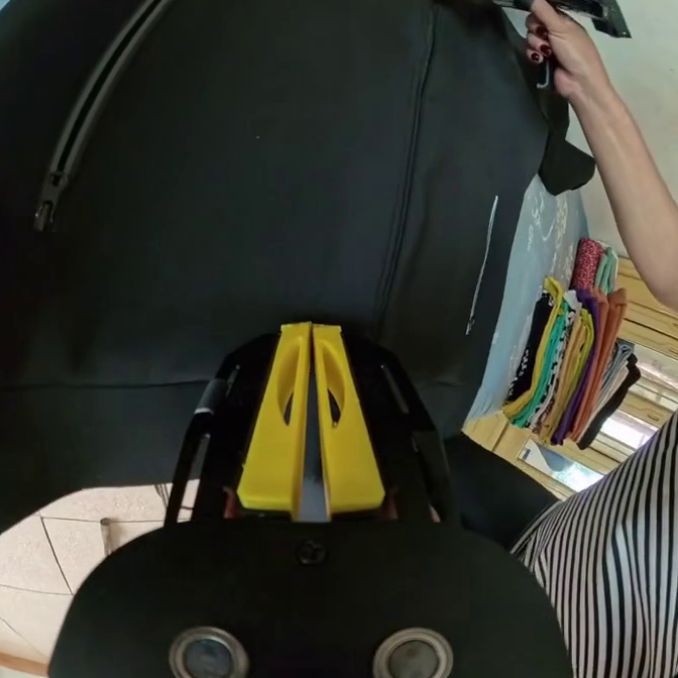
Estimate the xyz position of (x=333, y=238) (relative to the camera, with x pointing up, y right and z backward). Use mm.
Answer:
(58, -3, -160)

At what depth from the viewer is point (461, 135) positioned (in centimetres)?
21.1

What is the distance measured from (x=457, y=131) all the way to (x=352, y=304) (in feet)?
0.632

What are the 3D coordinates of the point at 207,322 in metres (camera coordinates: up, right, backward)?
(0.008, -0.062, -0.126)

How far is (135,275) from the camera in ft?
0.327

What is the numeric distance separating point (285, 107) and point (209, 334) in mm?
124

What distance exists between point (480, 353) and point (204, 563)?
1.243ft

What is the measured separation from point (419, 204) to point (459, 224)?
0.067 meters

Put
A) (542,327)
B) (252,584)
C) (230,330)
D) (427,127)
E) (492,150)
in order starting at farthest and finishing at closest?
(542,327)
(492,150)
(427,127)
(230,330)
(252,584)

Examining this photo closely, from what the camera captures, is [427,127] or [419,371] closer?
[427,127]

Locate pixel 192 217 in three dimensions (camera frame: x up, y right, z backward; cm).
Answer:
(5.4, -6.4, -10.9)

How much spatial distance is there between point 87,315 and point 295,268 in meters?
0.105

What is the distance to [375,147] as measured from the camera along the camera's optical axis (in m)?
0.160

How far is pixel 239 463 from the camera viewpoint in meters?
0.067

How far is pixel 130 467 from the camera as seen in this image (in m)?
0.114

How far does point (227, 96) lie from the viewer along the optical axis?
9.8 cm

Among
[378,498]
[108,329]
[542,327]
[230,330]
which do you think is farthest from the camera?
[542,327]

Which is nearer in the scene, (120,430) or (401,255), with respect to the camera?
(120,430)

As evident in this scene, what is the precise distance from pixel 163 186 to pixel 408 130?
170 millimetres

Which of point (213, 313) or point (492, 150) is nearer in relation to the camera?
point (213, 313)

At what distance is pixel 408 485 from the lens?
6.6 cm

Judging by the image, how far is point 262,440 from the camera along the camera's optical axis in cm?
7.4

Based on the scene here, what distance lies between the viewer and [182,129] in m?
0.092
